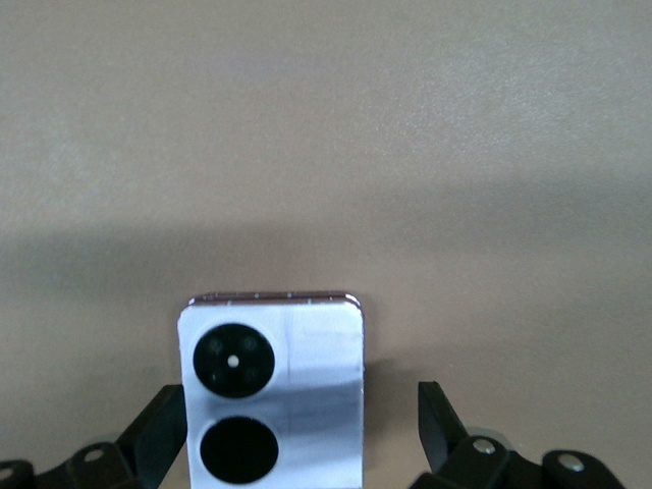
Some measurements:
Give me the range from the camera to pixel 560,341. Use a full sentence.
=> The z-distance from the camera to pixel 560,341 is 0.173 meters.
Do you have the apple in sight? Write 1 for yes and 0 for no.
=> 0
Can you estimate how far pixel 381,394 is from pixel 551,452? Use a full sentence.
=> The real-world distance between pixel 551,452 and pixel 381,394 is approximately 0.084 meters.
